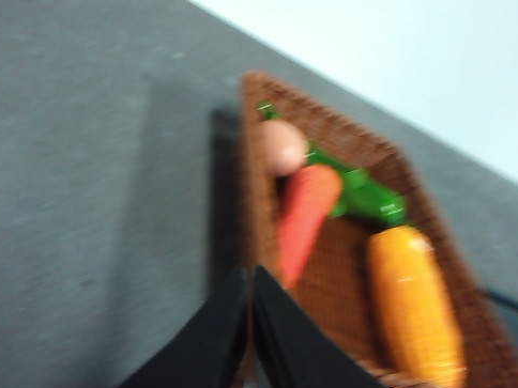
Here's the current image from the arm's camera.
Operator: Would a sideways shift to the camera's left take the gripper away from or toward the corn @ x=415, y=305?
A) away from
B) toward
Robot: A
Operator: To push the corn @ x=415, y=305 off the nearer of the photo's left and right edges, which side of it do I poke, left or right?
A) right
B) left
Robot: B
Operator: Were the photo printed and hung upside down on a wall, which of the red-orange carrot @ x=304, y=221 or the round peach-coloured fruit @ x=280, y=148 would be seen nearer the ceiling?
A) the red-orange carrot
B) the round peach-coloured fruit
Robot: A
